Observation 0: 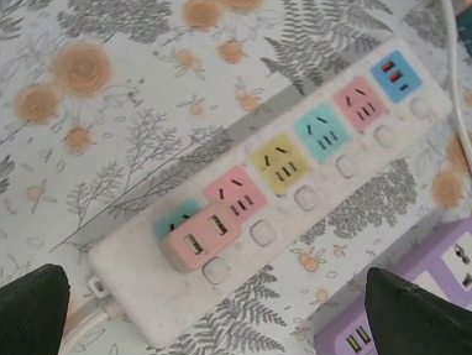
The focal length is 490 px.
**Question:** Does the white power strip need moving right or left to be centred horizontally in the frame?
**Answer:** left

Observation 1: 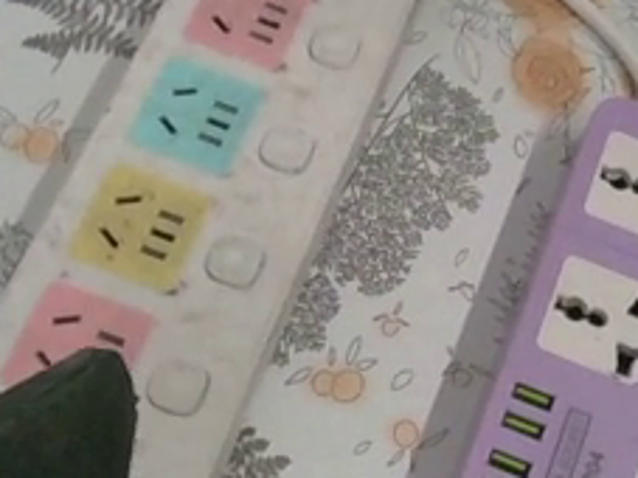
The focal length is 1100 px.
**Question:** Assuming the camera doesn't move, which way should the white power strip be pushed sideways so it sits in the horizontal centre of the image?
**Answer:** right

